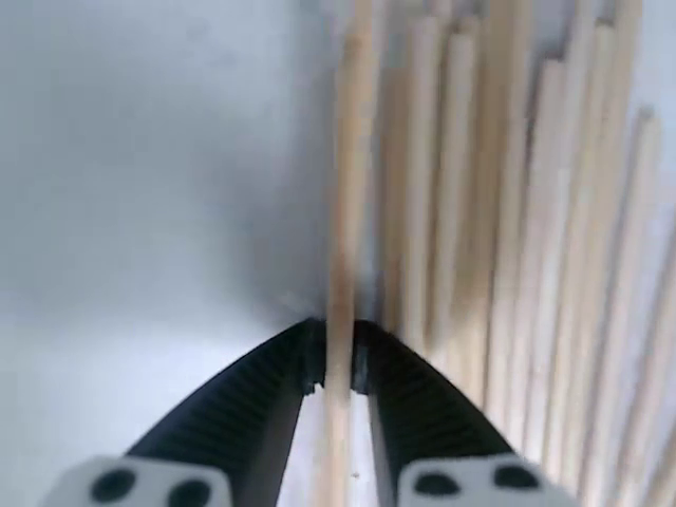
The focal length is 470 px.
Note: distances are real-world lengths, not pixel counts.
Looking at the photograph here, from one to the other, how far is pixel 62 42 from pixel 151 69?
1.8 cm

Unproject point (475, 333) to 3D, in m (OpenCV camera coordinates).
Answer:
(0.033, 0.021, 0.125)

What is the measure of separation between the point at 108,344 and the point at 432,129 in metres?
0.097

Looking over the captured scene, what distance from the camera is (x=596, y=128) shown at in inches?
4.52

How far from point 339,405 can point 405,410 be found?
0.036 meters

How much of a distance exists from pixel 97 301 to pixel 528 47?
119 millimetres

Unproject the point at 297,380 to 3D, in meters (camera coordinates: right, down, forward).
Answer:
(-0.012, 0.030, 0.111)

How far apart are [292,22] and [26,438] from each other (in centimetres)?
12.6

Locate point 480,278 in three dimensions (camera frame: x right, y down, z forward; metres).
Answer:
(0.033, 0.006, 0.121)

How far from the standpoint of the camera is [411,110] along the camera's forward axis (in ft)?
0.351

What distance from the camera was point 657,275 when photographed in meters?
0.129

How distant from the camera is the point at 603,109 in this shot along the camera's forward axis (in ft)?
0.373

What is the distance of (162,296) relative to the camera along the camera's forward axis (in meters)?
0.120

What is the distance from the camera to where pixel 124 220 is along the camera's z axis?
0.113 meters

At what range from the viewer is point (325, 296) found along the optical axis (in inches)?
4.83

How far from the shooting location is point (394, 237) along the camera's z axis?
0.117m

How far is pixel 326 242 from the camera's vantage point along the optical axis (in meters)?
0.119

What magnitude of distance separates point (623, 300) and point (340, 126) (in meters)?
0.089
